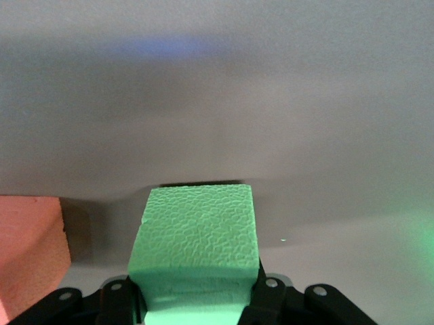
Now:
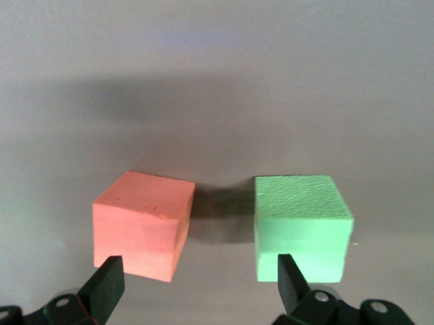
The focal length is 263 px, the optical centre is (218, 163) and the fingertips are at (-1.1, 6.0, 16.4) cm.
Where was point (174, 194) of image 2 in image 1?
[15, 223]
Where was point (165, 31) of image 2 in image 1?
out of view
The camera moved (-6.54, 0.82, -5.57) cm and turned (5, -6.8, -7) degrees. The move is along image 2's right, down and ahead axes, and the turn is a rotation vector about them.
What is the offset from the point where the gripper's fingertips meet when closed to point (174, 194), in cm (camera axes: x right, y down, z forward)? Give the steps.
In image 1: (15, 223)
Lens distortion: small
Corrected for the turn = (15, 223) rotated by (-5, 6.8, 7) degrees = (51, 220)
Shift in x = 51 − 174 = -123 px
Pixels from centre = 51 − 218 = -167 px
Depth = (focal length × move right − pixels from centre × move ahead) ÷ shift = (263 × (-6.54) − (-167) × (-5.57)) ÷ (-123) = (-1720.02 − 930.19) ÷ (-123) = -2650.21 ÷ (-123) = 21.5 cm
Right of the camera = (x − centre x) × depth ÷ focal length = (174 − 218) × 21.5 ÷ 263 = -3.6 cm
Down from the camera = (y − centre y) × depth ÷ focal length = (194 − 163) × 21.5 ÷ 263 = 2.5 cm
From the fingertips = (right, down, depth) − fingertips = (-3.6, 2.5, 21.5) − (-1.1, 6.0, 16.4) = (-2.5, -3.5, 5.1) cm
Would the fingertips close on that exact spot? no
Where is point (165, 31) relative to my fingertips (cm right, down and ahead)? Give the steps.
In image 1: out of view, so can't triangulate
Estimated depth ≈ 17.6 cm
Right of the camera = (x − centre x) × depth ÷ focal length = (165 − 218) × 17.6 ÷ 263 = -3.5 cm
Down from the camera = (y − centre y) × depth ÷ focal length = (31 − 163) × 17.6 ÷ 263 = -8.8 cm
From the fingertips = (right, down, depth) − fingertips = (-3.5, -8.8, 17.6) − (-1.1, 6.0, 16.4) = (-2.4, -14.8, 1.2) cm
Would the fingertips close on that exact spot? no
